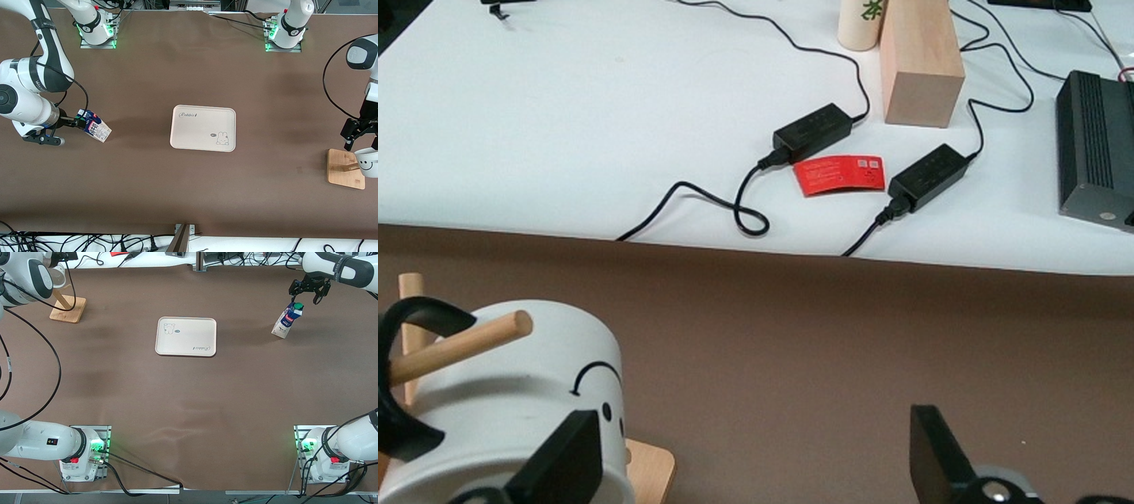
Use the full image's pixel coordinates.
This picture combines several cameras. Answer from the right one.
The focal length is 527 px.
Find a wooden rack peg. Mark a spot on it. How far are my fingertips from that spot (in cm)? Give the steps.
Where the fingertips would meet: at (758, 419), depth ≈ 16.4 cm
Wooden rack peg: at (461, 353), depth ≈ 18.0 cm
Forward = object depth − fingertip depth = 18.0 − 16.4 = 1.6 cm
Right of the fingertips ≈ -10.4 cm
Down from the fingertips ≈ -1.6 cm
Straight-line distance = √(forward² + right² + down²) = √(1.6² + (-10.4)² + (-1.6)²) = 10.6 cm
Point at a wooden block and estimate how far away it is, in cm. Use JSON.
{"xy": [919, 45], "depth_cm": 73.9}
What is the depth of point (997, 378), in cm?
52.7
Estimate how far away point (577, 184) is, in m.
0.667
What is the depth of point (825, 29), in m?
0.916
